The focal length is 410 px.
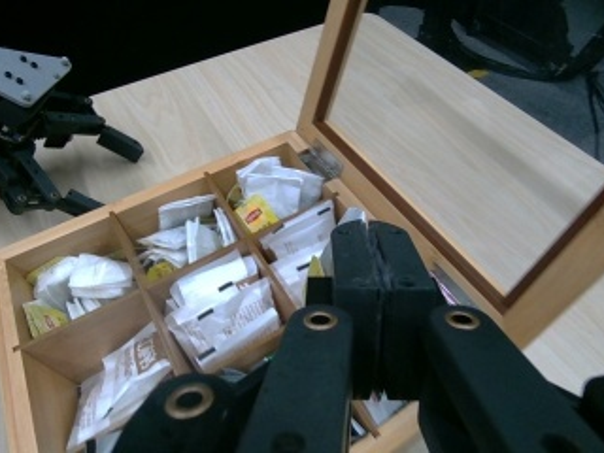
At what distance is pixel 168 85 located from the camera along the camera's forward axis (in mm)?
509

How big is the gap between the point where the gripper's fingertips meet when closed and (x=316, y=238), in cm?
17.5

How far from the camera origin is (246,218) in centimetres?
29.9

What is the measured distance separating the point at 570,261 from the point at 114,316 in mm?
249

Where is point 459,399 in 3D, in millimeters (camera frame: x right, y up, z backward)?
(24, -26, -60)

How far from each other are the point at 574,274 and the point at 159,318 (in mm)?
221

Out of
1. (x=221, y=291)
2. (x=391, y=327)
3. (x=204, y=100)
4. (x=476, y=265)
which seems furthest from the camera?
(x=204, y=100)

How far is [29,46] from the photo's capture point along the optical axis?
1.994 feet

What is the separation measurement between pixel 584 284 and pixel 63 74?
14.81 inches

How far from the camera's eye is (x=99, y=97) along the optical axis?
1.652ft

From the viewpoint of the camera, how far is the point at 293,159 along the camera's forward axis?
0.326 m

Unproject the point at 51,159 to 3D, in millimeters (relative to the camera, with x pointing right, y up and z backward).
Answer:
(-255, 69, -436)

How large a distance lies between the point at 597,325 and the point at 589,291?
2.9 cm

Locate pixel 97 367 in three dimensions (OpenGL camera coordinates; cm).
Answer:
(-13.5, -9.3, -27.9)

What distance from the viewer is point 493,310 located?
0.214 meters

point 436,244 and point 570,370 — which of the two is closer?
point 436,244

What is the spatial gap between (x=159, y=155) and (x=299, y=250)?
22.6 cm

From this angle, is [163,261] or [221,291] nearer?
[221,291]

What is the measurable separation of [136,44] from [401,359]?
28.49 inches

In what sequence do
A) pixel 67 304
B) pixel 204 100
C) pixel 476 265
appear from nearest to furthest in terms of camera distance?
pixel 476 265 < pixel 67 304 < pixel 204 100

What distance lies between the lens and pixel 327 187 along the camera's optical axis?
293 millimetres

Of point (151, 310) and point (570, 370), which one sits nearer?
point (151, 310)

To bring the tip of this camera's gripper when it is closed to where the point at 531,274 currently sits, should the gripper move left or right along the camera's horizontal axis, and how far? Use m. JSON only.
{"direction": "right", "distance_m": 0.096}

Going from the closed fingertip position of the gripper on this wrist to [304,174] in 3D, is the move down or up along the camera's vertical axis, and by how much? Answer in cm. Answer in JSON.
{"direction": "up", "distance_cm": 4.4}

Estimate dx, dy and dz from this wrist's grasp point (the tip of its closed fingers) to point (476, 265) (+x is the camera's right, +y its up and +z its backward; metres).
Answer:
(0.083, -0.016, -0.116)

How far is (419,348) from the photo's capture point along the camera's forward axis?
0.264 feet

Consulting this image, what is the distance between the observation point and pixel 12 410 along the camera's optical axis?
21.2cm
